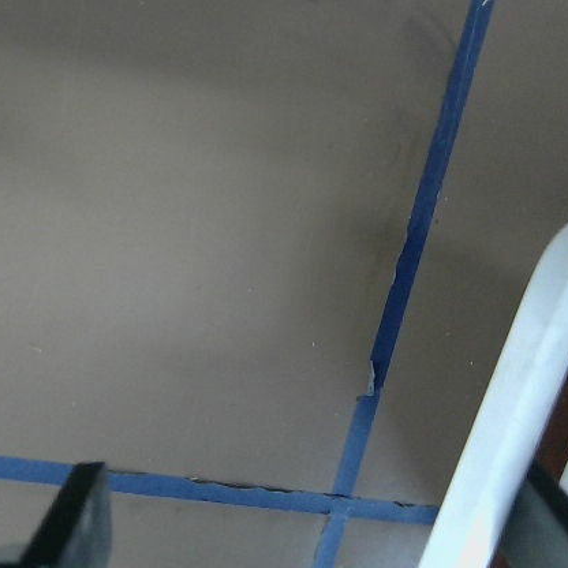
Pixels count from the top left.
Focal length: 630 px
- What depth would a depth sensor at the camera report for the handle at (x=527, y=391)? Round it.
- about 13 centimeters
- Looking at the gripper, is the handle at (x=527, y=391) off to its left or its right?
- right
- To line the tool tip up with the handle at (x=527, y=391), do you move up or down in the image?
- up
